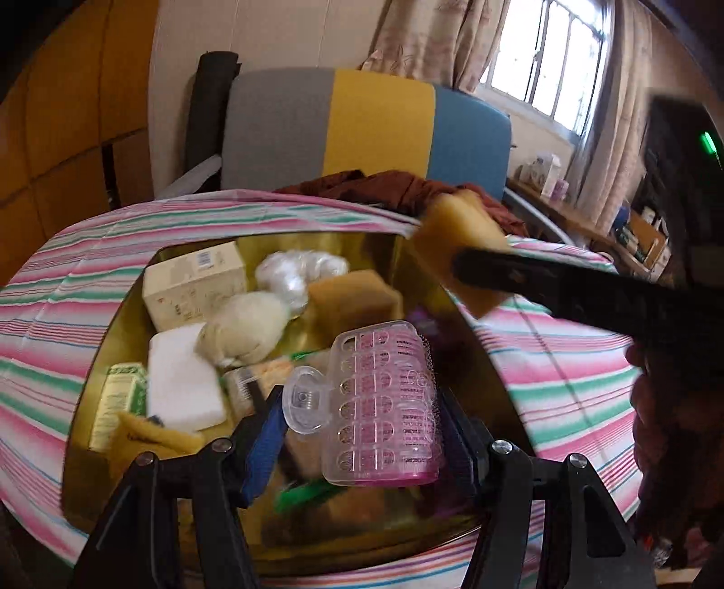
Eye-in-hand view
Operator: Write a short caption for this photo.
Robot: A gripper holds a clear and pink plastic case above a gold tray of assorted items on a table.
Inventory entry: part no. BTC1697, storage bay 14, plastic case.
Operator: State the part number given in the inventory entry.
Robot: BTC1697
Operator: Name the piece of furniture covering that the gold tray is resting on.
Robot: The gold tray is resting on a striped tablecloth.
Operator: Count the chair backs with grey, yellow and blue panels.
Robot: There is one chair back with those panels.
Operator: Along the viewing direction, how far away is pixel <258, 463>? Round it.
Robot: About 7 cm
